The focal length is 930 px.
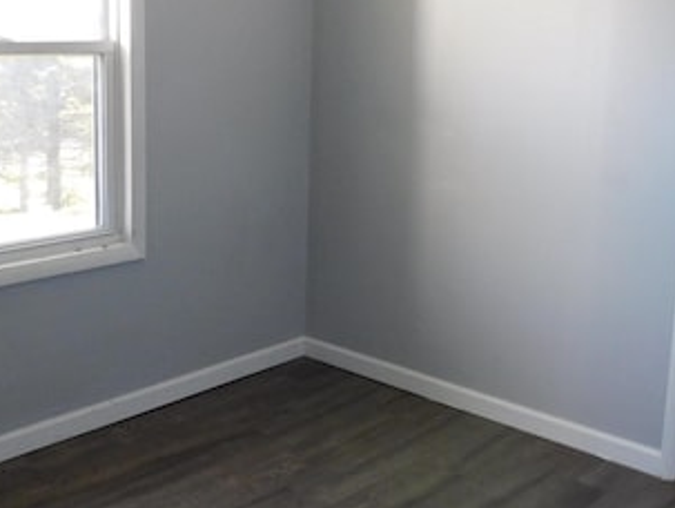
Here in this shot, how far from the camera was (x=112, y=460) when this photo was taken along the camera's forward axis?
10.1 feet

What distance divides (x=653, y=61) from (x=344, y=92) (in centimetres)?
125

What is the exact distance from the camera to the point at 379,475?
10.2 ft

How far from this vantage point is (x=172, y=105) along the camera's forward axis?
11.0 feet

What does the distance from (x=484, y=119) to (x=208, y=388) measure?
149cm

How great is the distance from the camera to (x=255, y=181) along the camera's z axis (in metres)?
3.75

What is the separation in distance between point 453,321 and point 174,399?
3.65 ft

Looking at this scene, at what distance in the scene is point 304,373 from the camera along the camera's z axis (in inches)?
156

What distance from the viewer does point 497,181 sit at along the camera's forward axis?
11.3 ft

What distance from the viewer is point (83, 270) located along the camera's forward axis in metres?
3.15

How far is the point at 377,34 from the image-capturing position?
3.67m

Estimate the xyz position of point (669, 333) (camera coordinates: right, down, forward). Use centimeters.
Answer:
(105, 25, 314)

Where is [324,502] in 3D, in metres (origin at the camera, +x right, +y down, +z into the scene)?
(-0.05, 0.76, 2.92)

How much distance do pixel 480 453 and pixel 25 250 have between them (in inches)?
66.6

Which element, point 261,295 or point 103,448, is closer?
point 103,448

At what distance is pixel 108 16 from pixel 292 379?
1.66m

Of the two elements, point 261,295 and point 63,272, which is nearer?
point 63,272

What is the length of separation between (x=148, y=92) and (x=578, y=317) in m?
1.70

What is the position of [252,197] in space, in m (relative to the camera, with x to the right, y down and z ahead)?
(-0.35, -0.23, 3.75)

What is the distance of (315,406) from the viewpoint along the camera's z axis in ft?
11.9
